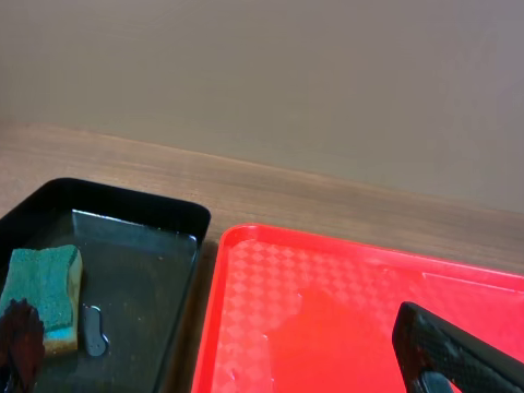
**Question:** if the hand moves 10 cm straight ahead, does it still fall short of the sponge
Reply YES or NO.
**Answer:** YES

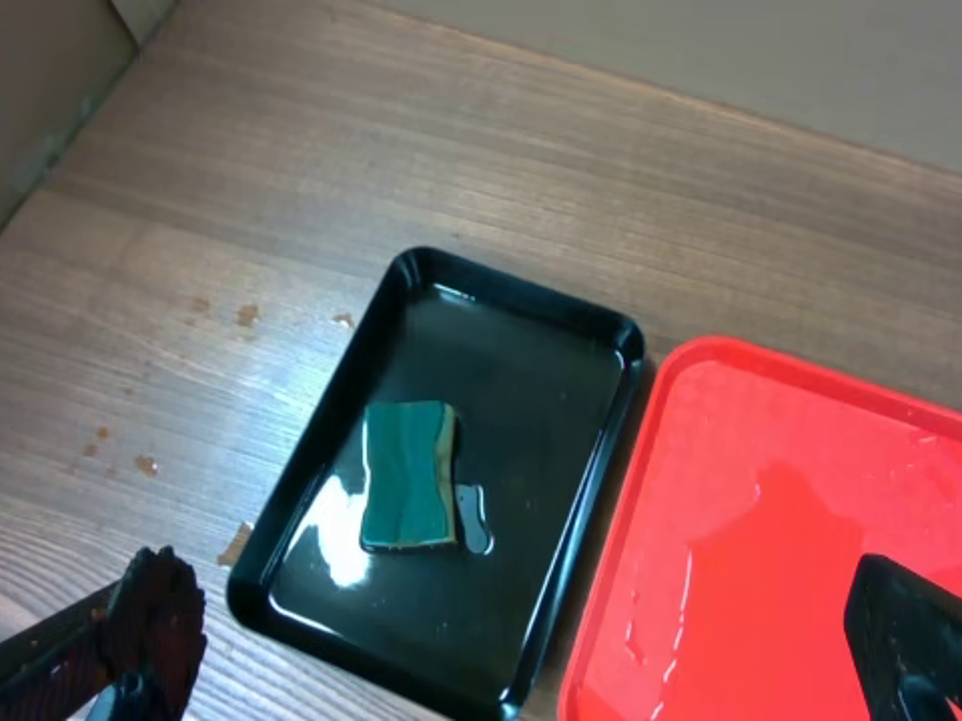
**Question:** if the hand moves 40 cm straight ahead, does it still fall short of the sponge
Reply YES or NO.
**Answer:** NO

